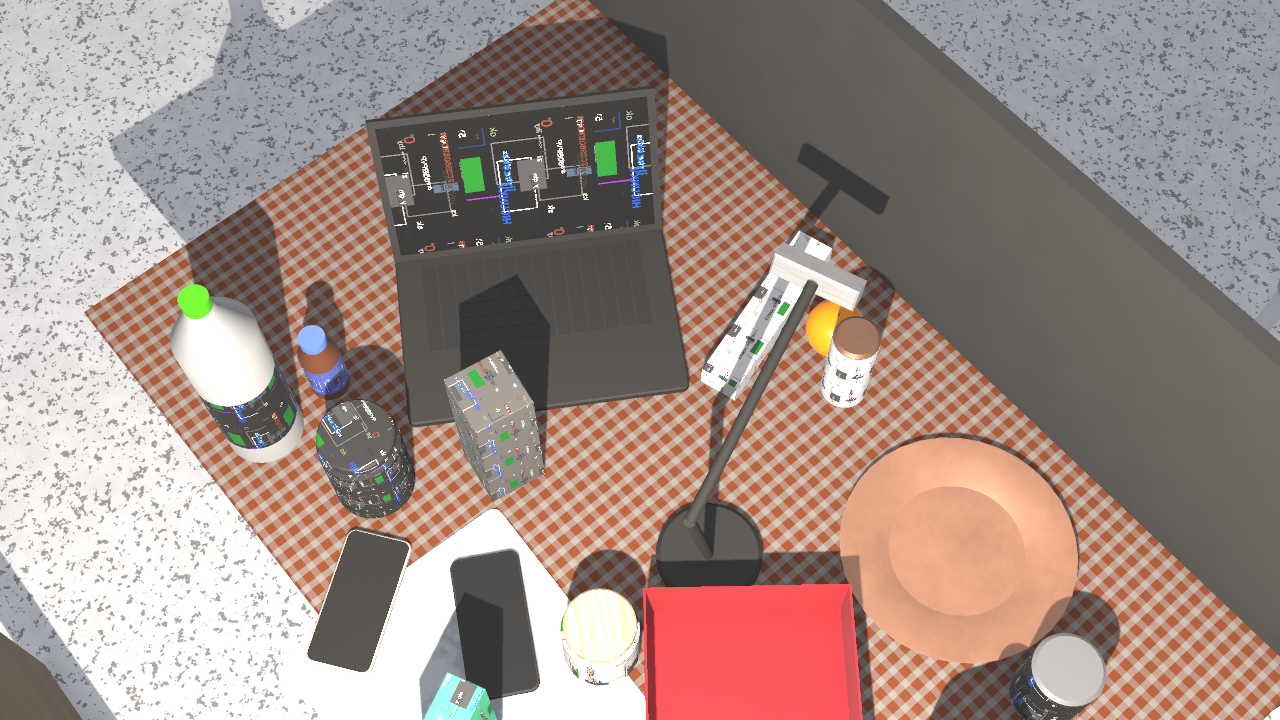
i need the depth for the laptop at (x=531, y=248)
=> 6.0 feet
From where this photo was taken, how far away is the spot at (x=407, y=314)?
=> 5.9 feet
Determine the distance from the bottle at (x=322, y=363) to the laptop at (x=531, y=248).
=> 1.0 feet
